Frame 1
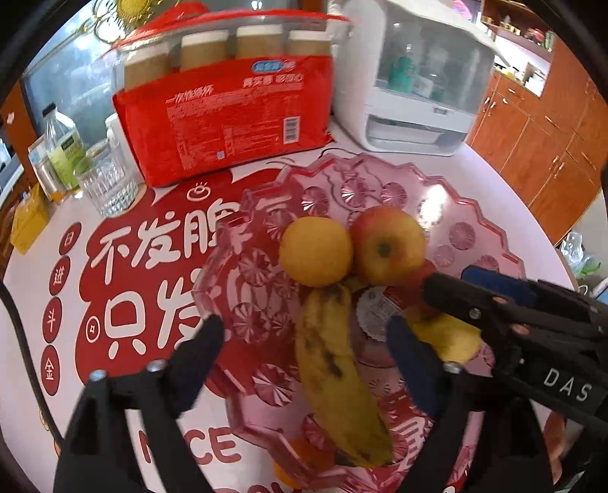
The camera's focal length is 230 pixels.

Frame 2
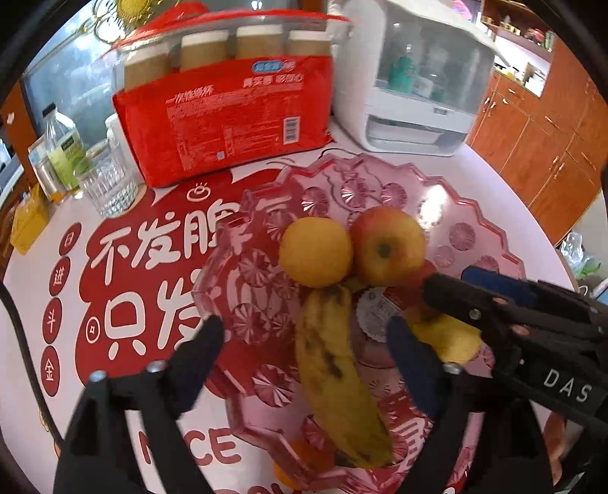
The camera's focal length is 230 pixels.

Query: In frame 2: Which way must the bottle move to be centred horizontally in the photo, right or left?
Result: left
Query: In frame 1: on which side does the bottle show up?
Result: right
